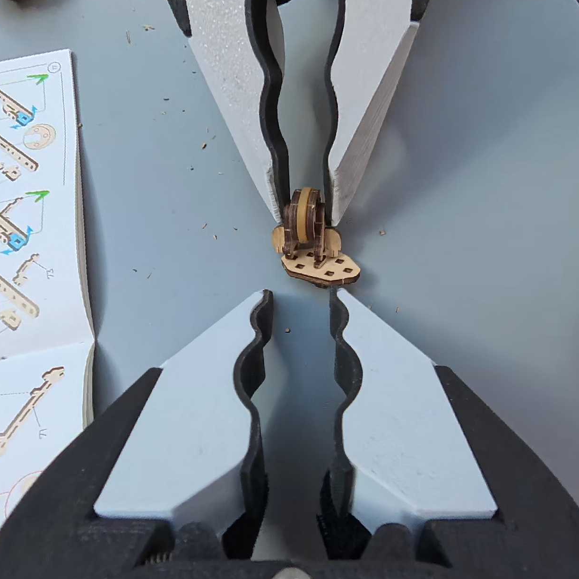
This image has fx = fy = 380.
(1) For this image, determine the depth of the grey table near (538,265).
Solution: The depth is 15.6 centimeters.
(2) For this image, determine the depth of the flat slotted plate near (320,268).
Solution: The depth is 14.9 centimeters.
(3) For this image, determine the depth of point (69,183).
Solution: The depth is 17.7 centimeters.
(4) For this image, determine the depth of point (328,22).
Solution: The depth is 20.9 centimeters.
